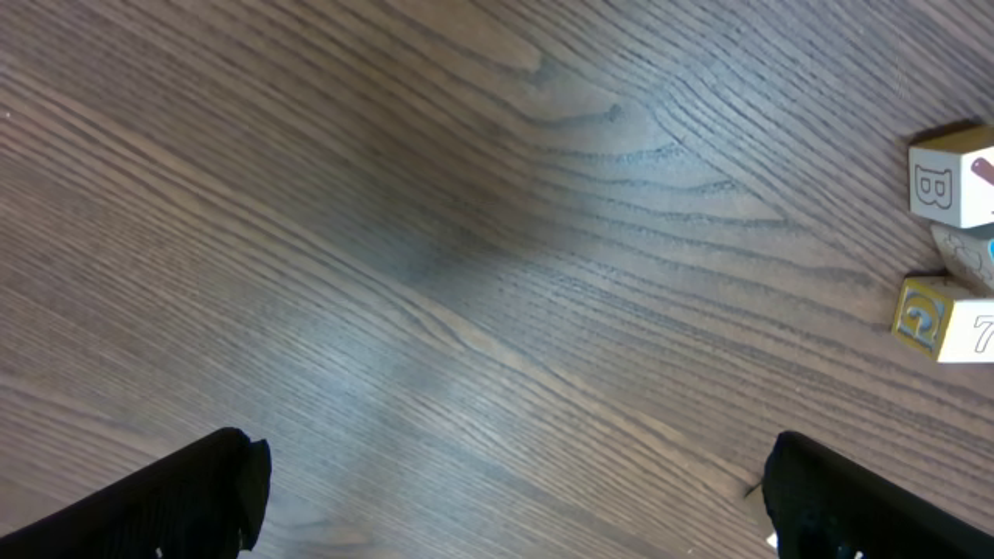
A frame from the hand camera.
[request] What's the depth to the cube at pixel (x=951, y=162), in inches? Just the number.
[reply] 7.6
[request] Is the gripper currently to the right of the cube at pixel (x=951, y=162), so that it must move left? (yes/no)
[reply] No.
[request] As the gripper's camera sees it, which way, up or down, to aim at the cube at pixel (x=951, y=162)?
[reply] up
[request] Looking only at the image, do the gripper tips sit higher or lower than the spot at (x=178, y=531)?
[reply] Higher.
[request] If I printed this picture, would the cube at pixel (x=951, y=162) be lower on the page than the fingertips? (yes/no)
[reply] No.
